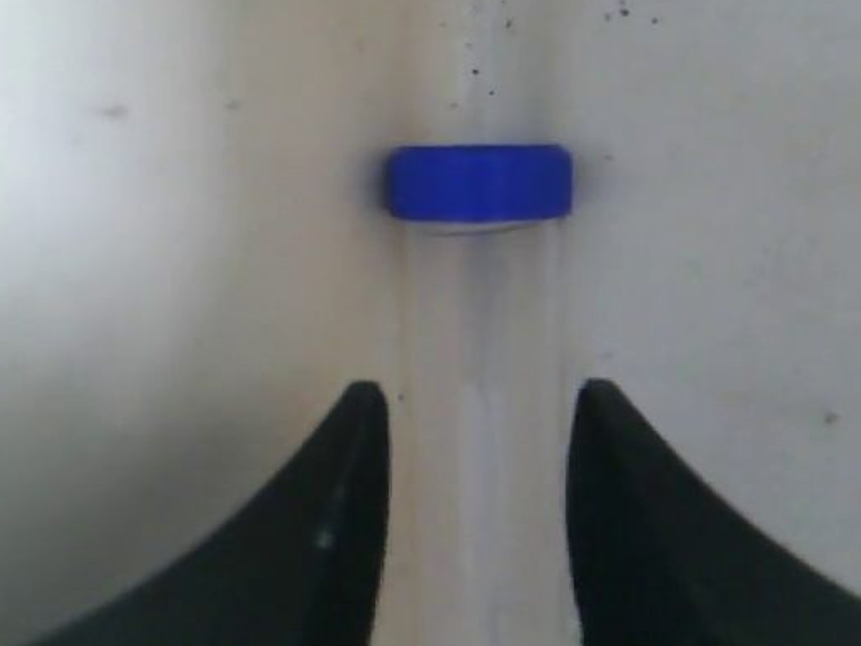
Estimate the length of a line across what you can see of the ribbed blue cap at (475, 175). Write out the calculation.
True size ≈ 1.1 cm
Endpoints: (475, 146), (477, 223)
Size in the image = √((477 - 475)² + (223 - 146)²) = 77 px
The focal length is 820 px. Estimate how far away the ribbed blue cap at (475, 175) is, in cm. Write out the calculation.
Depth = focal length · true size / size in the image = 820 · 1.1 / 77 = 11.7 cm
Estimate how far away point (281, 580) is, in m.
0.070
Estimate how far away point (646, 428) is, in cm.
10.2
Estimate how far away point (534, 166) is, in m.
0.121
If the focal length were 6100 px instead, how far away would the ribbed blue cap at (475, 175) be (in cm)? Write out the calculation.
Depth = focal length · true size / size in the image = 6100 · 1.1 / 77 = 87.1 cm
